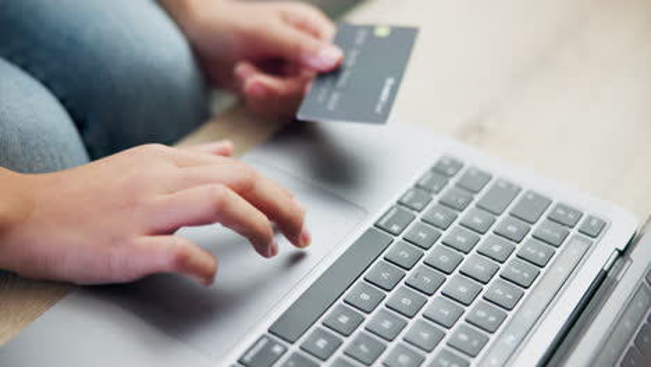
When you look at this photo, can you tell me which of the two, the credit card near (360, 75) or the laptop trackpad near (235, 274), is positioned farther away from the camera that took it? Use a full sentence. Between the credit card near (360, 75) and the laptop trackpad near (235, 274), the one lying at greater depth is the credit card.
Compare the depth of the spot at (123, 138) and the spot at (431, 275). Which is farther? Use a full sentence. When the spot at (123, 138) and the spot at (431, 275) are compared by camera distance, the farther is the spot at (123, 138).
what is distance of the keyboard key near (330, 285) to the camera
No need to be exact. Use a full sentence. The keyboard key near (330, 285) sits 504 mm from the camera.
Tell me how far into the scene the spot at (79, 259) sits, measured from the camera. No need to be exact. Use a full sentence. The z-distance from the camera to the spot at (79, 259) is 493 mm.
